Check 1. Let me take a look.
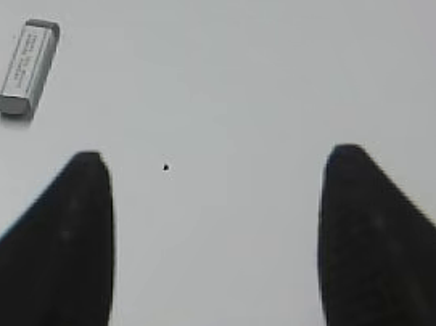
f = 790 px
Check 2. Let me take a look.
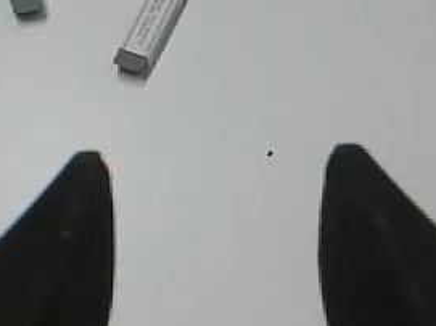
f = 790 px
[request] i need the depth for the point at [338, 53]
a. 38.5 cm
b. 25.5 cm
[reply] a
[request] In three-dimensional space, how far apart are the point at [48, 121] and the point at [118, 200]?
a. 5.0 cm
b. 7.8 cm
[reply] a
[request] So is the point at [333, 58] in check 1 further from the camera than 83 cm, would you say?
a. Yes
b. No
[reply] b
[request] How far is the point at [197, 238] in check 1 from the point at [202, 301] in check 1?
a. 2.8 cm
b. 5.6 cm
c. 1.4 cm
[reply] a
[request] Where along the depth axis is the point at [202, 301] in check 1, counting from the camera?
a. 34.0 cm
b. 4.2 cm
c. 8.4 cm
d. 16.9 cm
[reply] a
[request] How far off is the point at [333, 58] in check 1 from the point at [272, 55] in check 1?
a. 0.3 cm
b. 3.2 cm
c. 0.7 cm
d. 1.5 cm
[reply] b
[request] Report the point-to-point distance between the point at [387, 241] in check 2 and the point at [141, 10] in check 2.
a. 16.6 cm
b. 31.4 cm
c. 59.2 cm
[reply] b
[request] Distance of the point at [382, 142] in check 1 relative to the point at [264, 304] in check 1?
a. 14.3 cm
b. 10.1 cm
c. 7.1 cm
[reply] b
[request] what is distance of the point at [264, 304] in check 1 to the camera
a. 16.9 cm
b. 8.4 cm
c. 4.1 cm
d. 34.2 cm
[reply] d
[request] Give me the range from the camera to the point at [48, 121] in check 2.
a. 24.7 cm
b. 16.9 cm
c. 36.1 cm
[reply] c
